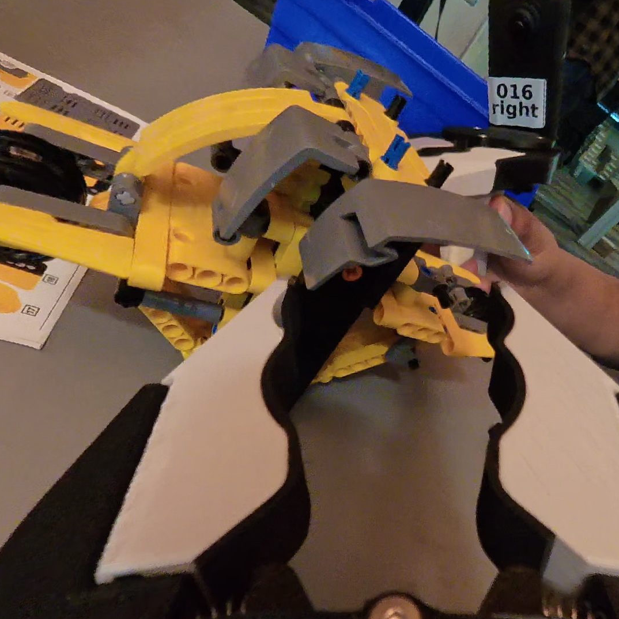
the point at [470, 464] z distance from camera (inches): 9
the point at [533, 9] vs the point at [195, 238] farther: point at [533, 9]
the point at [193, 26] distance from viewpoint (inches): 19
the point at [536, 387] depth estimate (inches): 3
